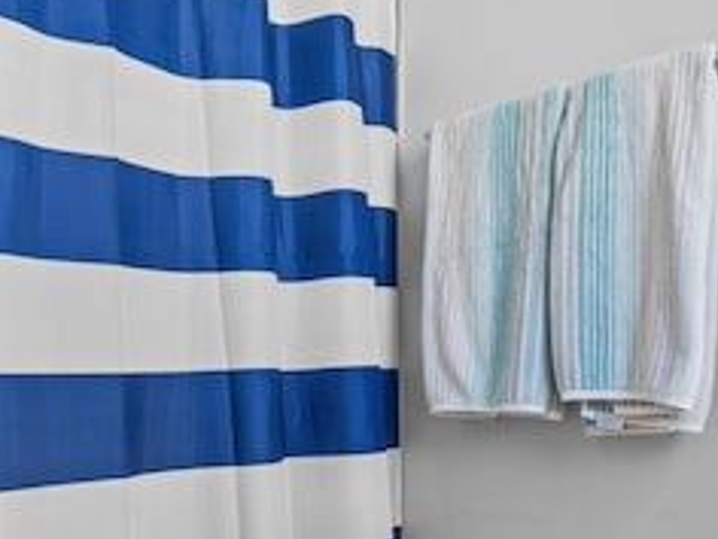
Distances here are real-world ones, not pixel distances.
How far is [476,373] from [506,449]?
173 mm

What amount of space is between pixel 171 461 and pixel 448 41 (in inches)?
40.8

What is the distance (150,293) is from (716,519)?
1.01m

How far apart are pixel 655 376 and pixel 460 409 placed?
385 millimetres

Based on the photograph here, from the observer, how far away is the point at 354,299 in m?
1.65

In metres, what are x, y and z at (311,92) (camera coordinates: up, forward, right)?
(0.34, 1.69, -0.10)

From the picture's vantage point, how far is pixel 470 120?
1650 mm

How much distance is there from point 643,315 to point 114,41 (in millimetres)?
985

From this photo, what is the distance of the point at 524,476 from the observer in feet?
5.16

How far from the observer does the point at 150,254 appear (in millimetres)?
1388

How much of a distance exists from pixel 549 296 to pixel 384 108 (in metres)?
0.58

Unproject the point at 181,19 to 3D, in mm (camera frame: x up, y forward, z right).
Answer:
(425, 1487, -314)

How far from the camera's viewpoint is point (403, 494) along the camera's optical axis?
1.76m

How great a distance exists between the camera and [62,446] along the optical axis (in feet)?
4.01

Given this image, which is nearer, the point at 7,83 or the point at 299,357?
the point at 7,83

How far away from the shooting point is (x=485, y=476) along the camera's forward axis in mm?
1632

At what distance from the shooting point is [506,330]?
5.12 feet

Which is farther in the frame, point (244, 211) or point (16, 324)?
point (244, 211)

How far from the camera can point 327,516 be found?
1.59 m

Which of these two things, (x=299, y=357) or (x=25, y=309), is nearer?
(x=25, y=309)

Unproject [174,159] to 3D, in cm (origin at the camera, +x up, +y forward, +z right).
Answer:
(18, 144, -32)
